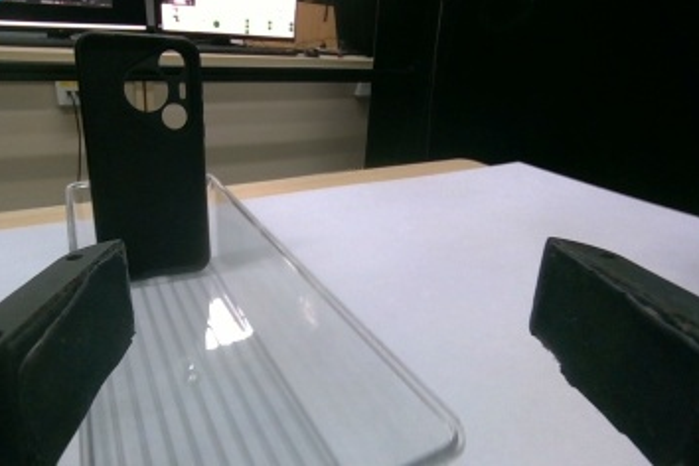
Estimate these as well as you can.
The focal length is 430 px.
What length does the black phone case have? Use a full sentence. End to end, the black phone case spans about 6.4 inches.
Find the distance between the black phone case and the camera. Use a full sentence. The distance between the lens and the black phone case is 11.5 inches.
Planning a pinch grasp: is the black phone case narrower than the 1 inch finger gap? No
